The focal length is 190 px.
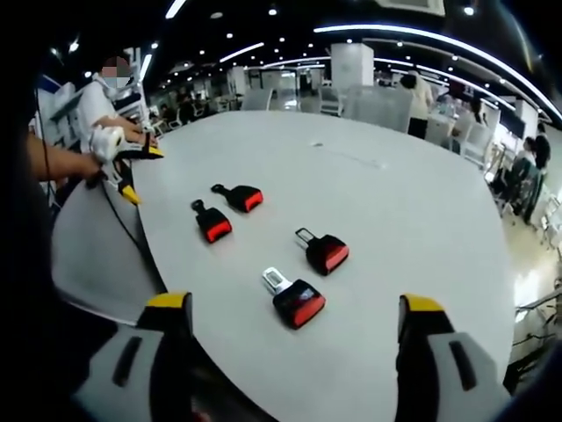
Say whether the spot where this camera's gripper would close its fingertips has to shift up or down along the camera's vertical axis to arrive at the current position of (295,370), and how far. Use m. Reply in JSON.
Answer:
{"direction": "down", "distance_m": 0.105}

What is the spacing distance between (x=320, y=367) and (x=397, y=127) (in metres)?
1.16

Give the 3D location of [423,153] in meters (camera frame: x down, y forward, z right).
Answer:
(-0.262, 0.598, 0.575)

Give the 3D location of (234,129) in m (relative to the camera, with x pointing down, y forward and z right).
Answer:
(-0.471, 0.917, -0.287)

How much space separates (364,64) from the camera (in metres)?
3.19

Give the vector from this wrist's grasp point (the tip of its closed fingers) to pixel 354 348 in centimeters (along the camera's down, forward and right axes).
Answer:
(8.9, 3.6, 7.2)

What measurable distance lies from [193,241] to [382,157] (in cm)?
58.7

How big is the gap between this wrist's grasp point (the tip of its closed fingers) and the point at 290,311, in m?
0.08

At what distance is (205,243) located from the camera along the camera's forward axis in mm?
301

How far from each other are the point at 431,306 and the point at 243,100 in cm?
233.2

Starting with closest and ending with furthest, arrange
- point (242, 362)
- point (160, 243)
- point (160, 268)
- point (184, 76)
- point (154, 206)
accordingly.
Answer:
point (242, 362)
point (160, 268)
point (160, 243)
point (154, 206)
point (184, 76)

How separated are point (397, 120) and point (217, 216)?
1.10 m

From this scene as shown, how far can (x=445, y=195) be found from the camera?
0.37 m

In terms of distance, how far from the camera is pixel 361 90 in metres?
0.95

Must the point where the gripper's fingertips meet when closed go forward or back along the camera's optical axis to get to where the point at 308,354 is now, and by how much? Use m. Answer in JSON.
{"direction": "forward", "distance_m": 0.038}

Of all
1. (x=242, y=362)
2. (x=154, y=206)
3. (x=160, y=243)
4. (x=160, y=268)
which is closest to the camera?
(x=242, y=362)

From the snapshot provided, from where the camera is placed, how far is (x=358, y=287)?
0.22 meters

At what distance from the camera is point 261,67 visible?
5.09 m

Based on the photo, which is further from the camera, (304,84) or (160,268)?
(304,84)

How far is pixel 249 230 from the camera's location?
1.047 ft

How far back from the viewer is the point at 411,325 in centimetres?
6.5

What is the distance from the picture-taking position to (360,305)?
204 mm

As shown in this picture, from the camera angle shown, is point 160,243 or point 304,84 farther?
point 304,84

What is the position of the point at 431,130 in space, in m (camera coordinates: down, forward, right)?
(-1.278, 1.948, 2.170)

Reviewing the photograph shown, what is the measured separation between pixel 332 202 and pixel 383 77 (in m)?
5.66

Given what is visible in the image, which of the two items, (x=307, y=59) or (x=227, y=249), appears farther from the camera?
(x=307, y=59)

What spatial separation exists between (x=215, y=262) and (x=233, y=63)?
24.270 ft
